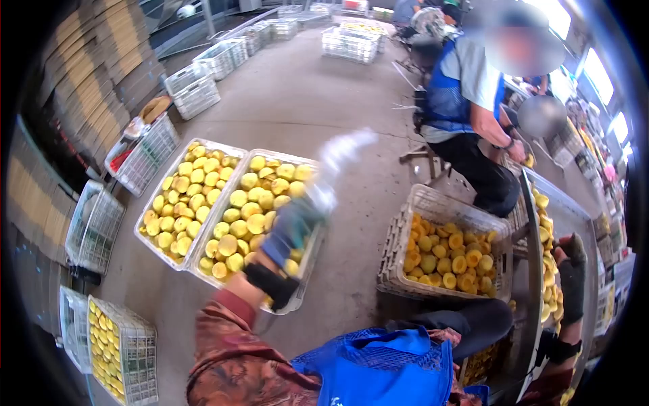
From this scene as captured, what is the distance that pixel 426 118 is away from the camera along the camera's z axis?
2.526 feet

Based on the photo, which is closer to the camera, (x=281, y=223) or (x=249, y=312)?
(x=249, y=312)

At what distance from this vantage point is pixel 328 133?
3.739 ft

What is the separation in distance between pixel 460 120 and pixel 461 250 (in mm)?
537

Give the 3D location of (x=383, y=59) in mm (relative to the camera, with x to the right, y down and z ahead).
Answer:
(661, -1539, 1847)

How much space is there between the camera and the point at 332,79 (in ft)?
5.038

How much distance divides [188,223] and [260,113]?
36.60 inches

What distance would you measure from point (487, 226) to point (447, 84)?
24.96 inches

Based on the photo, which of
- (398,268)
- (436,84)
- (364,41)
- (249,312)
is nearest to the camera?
(249,312)

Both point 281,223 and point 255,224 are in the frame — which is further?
point 255,224

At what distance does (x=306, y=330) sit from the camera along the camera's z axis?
67.0 cm

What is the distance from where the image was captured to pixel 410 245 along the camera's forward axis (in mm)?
711

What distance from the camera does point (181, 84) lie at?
1545 millimetres

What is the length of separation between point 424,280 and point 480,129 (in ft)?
1.903

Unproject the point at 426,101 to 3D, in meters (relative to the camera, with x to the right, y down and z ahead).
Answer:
(0.442, -0.424, 0.745)

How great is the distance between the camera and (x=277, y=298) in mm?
310

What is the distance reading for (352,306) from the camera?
73.4 cm

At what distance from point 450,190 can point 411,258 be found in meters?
0.570

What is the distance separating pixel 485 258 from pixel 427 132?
1.920 feet

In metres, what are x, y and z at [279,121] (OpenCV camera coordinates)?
(-0.276, -0.489, 1.215)

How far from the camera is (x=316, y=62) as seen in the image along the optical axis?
1.757 meters

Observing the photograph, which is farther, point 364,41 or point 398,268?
point 364,41

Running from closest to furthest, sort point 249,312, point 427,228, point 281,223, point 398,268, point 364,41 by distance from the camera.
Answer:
1. point 249,312
2. point 281,223
3. point 398,268
4. point 427,228
5. point 364,41
